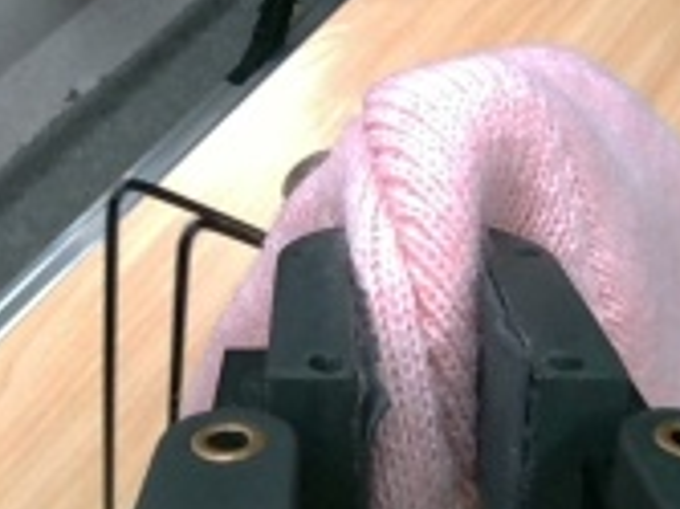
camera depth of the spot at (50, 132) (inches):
56.8
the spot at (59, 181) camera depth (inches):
54.0
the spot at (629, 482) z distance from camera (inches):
2.7
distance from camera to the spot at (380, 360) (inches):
3.6
